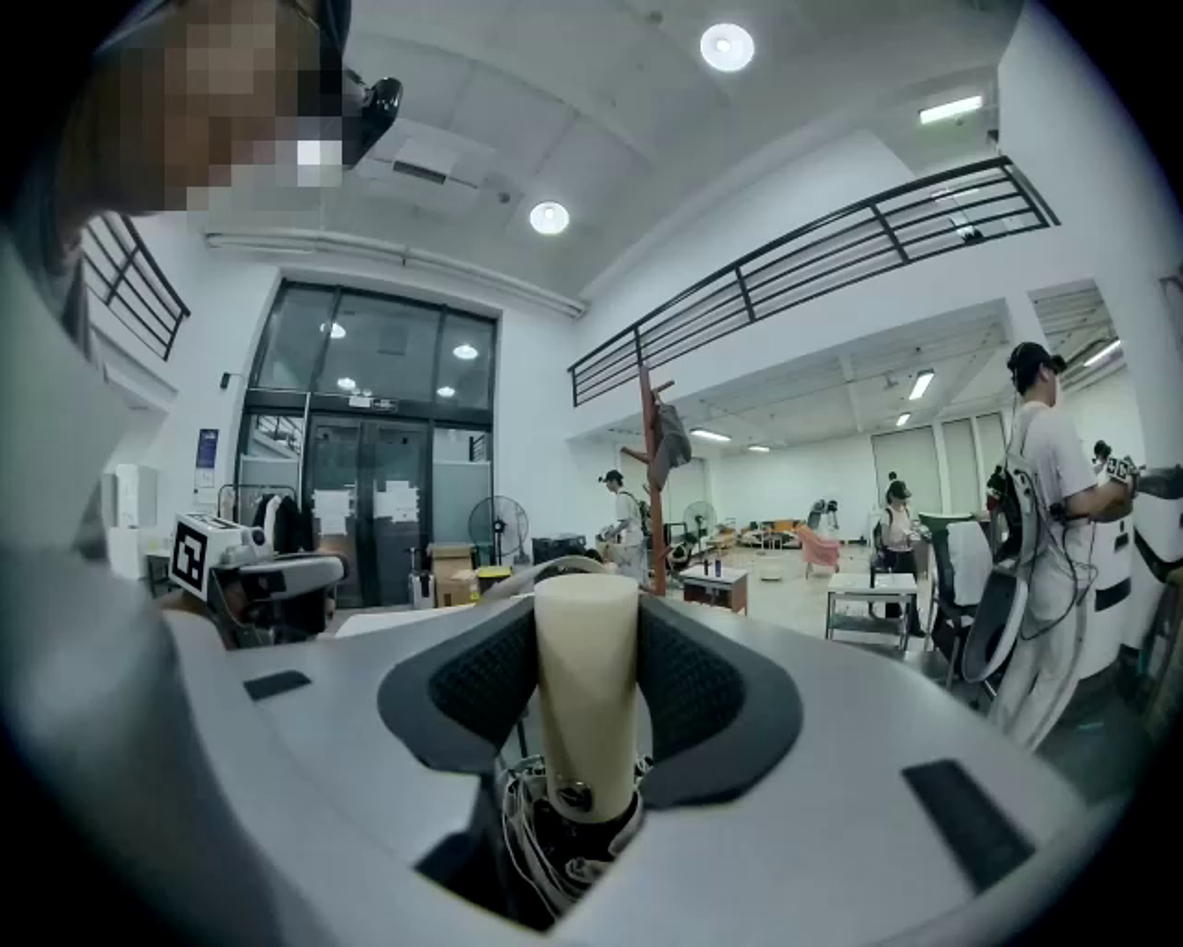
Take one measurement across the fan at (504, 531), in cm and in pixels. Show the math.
Physical span: about 89.7 cm
Edges: (477, 504), (521, 548)
Apparent span = sqrt((521 - 477)^2 + (548 - 504)^2) = 62 px
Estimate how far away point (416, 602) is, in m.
2.52
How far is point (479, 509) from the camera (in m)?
3.77
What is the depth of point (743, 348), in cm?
223.5
